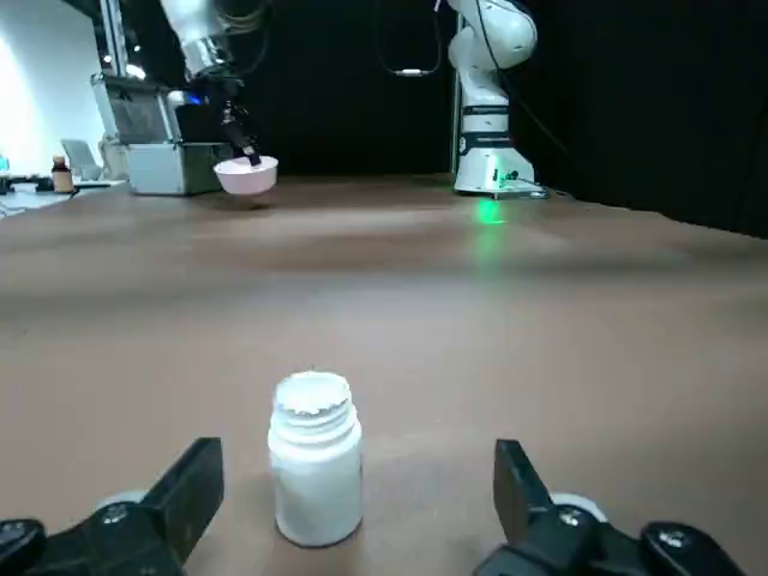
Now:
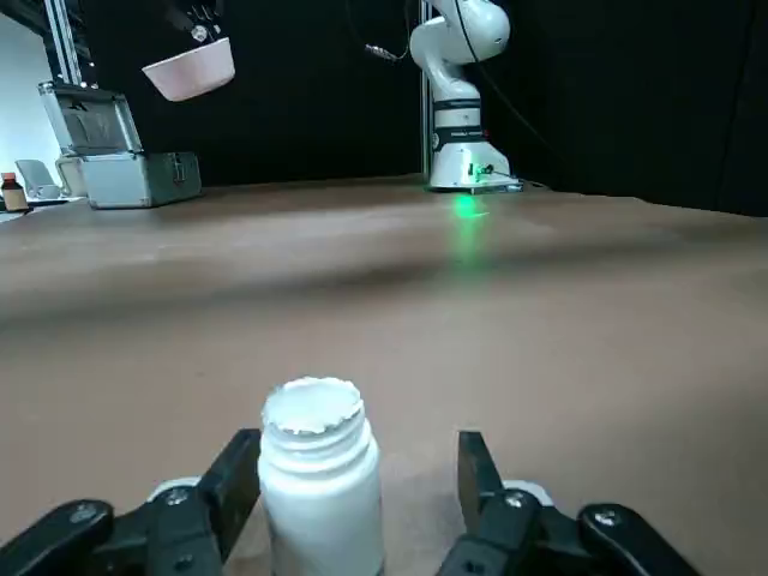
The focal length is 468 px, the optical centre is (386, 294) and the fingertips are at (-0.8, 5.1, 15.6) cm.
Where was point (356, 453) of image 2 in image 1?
[342, 432]
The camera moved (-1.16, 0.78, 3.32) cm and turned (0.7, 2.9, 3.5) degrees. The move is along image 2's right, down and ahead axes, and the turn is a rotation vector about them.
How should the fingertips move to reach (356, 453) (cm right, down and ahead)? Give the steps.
In image 1: (342, 432)
Lens distortion: small
Without the rotation = (342, 432) rotated by (-0.7, -2.9, -3.5) degrees = (327, 442)
Disparity in x = 327 - 356 = -29 px
Pixels from centre = 327 - 386 = -59 px
Depth = (focal length · move right - pixels from centre · move ahead) / disparity = (468 · (-1.16) - (-59) · 3.32) / (-29) = (-542.88 - (-195.88)) / (-29) = -347 / (-29) = 12.0 cm
Right of the camera = (x - centre x) · depth / focal length = (356 - 386) · 12.0 / 468 = -0.8 cm
Down from the camera = (y - centre y) · depth / focal length = (453 - 294) · 12.0 / 468 = 4.1 cm
Offset = (right, down, depth) - fingertips = (-0.8, 4.1, 12.0) - (-0.8, 5.1, 15.6) = (0.0, -1.0, -3.6) cm
Between the fingers? maybe
